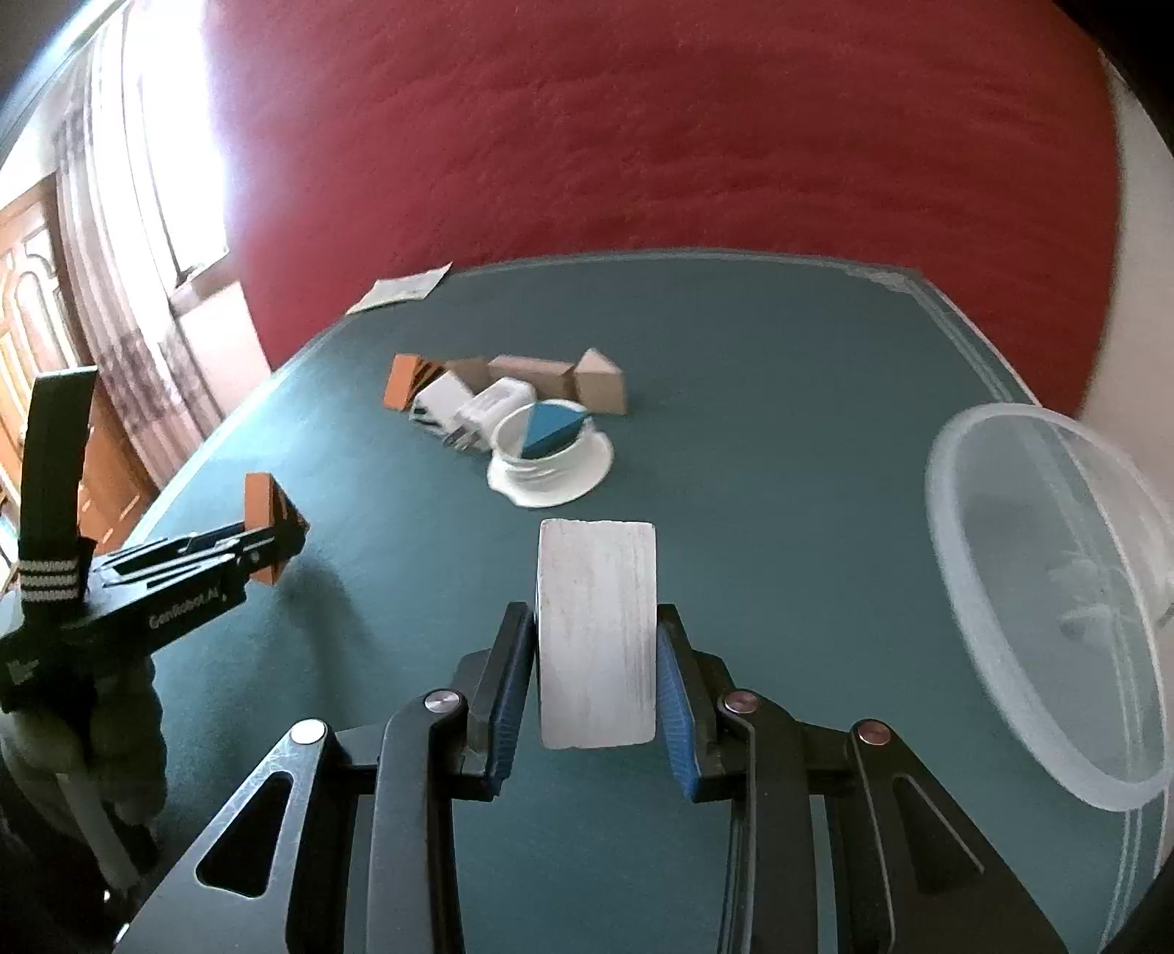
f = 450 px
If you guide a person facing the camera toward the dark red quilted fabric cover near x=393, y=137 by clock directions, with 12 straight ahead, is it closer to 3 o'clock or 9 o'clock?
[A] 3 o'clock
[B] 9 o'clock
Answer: A
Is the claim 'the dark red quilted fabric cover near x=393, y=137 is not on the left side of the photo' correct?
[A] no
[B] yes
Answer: A
